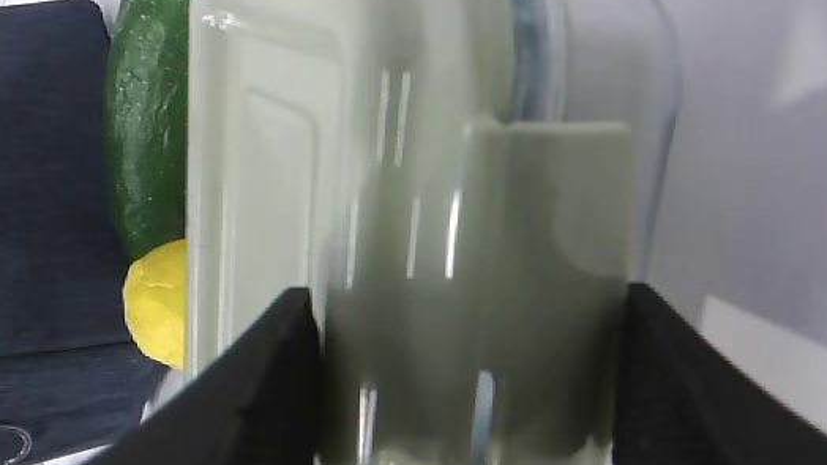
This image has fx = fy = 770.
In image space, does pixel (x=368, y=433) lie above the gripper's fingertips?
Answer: No.
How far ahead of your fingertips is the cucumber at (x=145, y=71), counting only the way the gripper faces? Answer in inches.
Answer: About 6.9 inches.
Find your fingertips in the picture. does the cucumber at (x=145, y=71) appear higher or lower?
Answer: In the picture, the cucumber at (x=145, y=71) appears higher than the fingertips.
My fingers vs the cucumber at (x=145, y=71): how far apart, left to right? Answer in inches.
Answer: Looks like 4.4 inches left.
